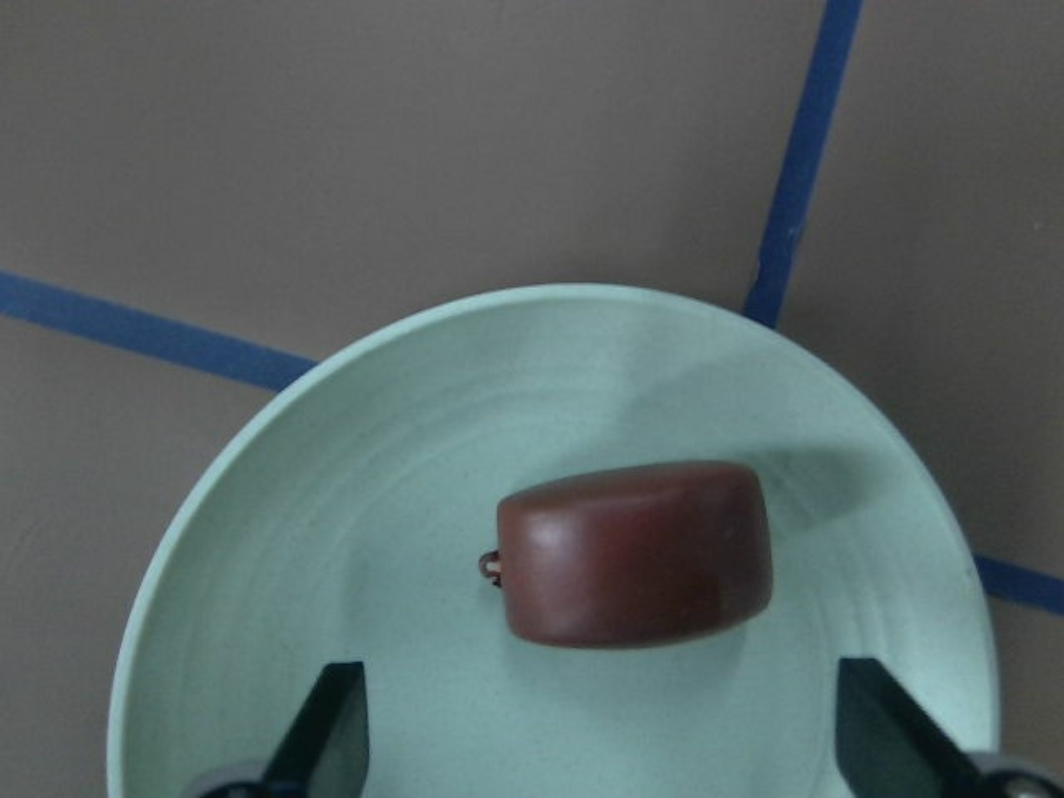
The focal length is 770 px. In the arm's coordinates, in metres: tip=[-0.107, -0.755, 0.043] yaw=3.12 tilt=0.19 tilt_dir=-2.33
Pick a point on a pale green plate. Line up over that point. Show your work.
Pale green plate: at (330, 539)
Going straight down, the gripper lands at: (572, 639)
Error right in the image ≈ -0.058 m
Error up in the image ≈ 0.027 m
Image right, in the arm's axes = (cos(yaw), sin(yaw)) = (cos(3.12), sin(3.12)) = (-1.000, 0.022)
Image up, in the arm's axes = (-sin(yaw), cos(yaw)) = (-0.022, -1.000)
Move = error right * image right + error up * image up = -0.058 * (-1.000, 0.022) + 0.027 * (-0.022, -1.000) = (0.057, -0.028) m
New position = tip + move = (-0.107, -0.755) + (0.057, -0.028) = (-0.050, -0.783) m
Distance to move = sqrt(0.057^2 + (-0.028)^2) = 0.064 m
Already lined up (within 0.02 m)? 0.064 >= 0.02, so no
